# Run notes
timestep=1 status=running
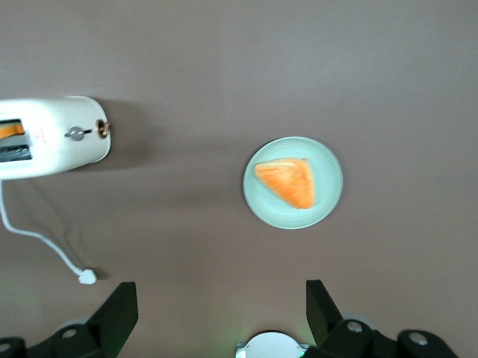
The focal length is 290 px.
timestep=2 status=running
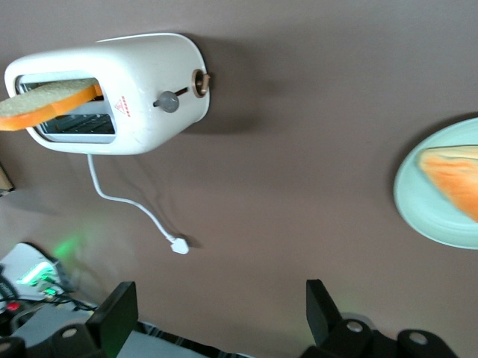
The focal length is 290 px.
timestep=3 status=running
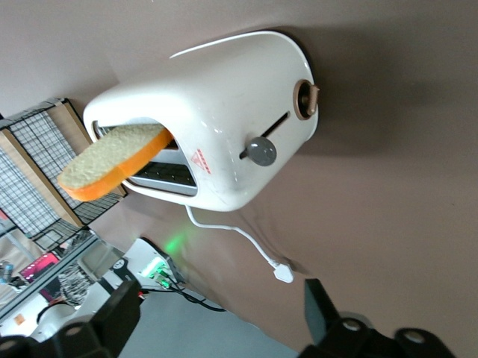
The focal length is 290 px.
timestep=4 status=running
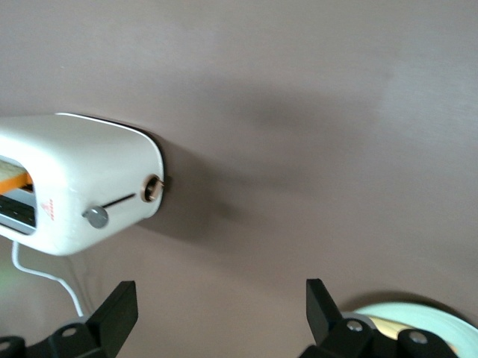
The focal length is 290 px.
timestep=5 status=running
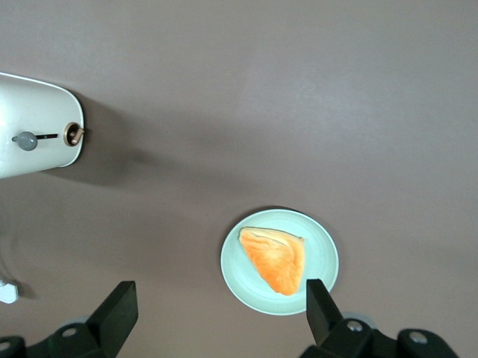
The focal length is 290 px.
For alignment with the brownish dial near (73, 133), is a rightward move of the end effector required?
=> Nope.
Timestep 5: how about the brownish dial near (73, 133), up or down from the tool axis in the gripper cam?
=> Up.
